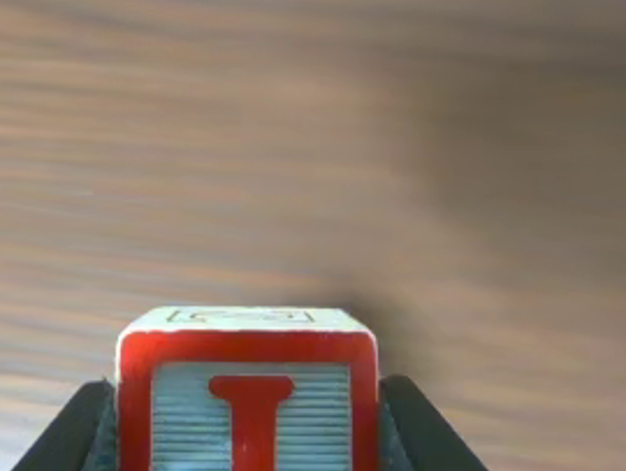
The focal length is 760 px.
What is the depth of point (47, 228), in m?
0.23
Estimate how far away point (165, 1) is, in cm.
24.2
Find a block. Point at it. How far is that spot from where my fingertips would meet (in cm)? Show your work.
Where the fingertips would meet: at (232, 440), depth ≈ 9.5 cm
Block: at (249, 379), depth ≈ 8.0 cm
Forward = object depth - fingertip depth = 8.0 - 9.5 = -1.5 cm
Right of the fingertips ≈ 0.2 cm
Down from the fingertips ≈ -1.2 cm
Straight-line distance = sqrt(forward^2 + right^2 + down^2) = sqrt((-1.5)^2 + 0.2^2 + (-1.2)^2) = 1.9 cm
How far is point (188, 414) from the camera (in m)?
0.08
